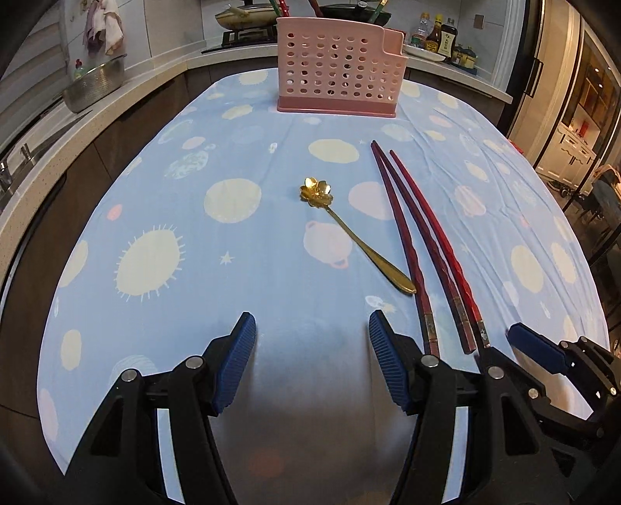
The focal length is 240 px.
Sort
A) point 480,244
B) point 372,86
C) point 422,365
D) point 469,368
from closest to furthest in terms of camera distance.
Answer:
point 422,365
point 469,368
point 480,244
point 372,86

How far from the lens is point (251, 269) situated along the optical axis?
0.153 meters

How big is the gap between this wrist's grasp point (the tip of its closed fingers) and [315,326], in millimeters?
8

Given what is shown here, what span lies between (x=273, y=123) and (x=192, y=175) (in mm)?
131

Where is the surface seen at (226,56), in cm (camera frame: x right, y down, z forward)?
(-28.2, -64.9, 55.8)

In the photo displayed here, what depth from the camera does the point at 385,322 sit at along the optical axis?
106mm

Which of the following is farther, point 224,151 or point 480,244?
point 224,151

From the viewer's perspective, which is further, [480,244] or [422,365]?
[480,244]

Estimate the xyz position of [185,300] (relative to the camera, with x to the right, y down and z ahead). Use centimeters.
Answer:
(-8.0, 3.1, 13.7)

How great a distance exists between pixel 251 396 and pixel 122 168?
573 mm

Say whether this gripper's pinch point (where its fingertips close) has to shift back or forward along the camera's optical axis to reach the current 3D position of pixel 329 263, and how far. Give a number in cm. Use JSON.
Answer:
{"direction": "forward", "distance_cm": 2.6}

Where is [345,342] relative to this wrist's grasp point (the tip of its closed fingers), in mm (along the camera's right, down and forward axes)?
(20, 16, -4)

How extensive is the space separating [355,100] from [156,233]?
30.4 cm

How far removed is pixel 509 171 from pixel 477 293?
27.2 cm

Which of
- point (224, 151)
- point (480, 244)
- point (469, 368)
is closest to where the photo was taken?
point (469, 368)

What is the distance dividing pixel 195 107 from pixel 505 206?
1.610 ft

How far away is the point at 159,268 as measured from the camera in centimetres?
14.9

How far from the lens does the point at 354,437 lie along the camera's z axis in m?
0.095

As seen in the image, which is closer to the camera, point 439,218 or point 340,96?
point 439,218

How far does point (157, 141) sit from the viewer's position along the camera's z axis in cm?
25.8

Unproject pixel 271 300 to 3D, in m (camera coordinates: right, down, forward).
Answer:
(-0.024, 0.029, 0.140)

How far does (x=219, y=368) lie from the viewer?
0.075 m

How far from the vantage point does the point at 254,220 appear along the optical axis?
0.579 feet

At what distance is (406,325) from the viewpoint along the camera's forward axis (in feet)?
0.438

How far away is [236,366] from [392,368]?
6.4cm

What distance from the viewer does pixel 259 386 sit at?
111 millimetres

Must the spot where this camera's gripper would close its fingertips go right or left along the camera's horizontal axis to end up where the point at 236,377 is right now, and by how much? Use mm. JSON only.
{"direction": "left", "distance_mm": 31}
